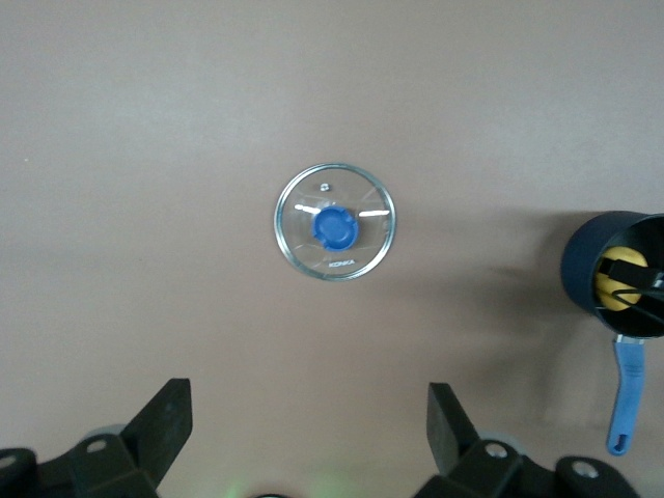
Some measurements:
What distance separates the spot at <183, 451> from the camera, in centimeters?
66.4 centimeters
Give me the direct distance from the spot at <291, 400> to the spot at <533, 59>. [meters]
0.613 meters
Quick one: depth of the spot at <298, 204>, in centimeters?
57.9 centimeters
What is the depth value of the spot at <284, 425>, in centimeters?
65.4 centimeters
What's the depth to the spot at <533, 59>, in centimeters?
54.0 centimeters
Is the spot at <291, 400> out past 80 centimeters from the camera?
no
